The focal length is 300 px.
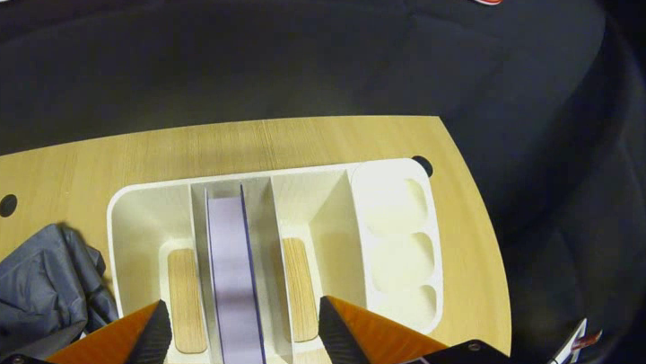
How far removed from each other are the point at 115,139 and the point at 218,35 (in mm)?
341

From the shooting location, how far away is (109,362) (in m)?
0.061

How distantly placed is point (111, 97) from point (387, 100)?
0.509 meters

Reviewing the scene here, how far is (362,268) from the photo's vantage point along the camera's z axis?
29.0cm

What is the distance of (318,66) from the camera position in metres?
0.420

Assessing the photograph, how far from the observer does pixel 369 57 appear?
420 millimetres

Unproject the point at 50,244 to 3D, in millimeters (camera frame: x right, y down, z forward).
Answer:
(-399, 109, 279)

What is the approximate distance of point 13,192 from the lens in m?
0.328

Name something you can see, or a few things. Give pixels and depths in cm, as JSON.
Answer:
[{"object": "book", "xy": [234, 281], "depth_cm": 18.1}, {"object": "table", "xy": [231, 146], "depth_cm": 50.1}, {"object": "schoolbag", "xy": [38, 292], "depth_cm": 22.5}, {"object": "bookshelf", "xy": [141, 207], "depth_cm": 26.5}]

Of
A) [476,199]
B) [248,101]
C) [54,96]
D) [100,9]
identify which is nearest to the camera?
[100,9]

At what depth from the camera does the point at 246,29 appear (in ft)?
1.003

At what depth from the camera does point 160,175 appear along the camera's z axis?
0.438 meters

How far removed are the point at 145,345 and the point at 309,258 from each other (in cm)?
36.0

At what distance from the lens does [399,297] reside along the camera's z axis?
0.957ft

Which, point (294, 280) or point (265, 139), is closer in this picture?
point (294, 280)

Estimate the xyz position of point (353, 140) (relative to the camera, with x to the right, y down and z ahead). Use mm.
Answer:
(65, -92, 575)

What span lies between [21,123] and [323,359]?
2.257ft

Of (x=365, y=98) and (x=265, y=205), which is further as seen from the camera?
(x=365, y=98)
